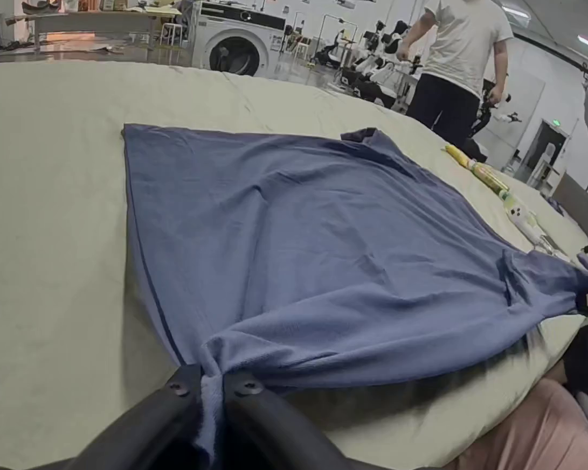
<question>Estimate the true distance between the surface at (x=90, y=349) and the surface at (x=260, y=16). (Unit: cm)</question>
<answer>I'd say 215.6 cm.</answer>
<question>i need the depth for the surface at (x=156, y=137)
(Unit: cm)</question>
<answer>It's roughly 40.6 cm from the lens.</answer>
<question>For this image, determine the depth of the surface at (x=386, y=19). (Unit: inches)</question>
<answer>Looks like 228.2 in.</answer>
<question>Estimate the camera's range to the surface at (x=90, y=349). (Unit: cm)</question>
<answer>Roughly 16.7 cm.</answer>
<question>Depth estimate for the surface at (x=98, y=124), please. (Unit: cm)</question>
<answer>Estimated at 40.3 cm.</answer>
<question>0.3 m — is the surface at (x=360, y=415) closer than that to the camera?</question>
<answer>yep</answer>
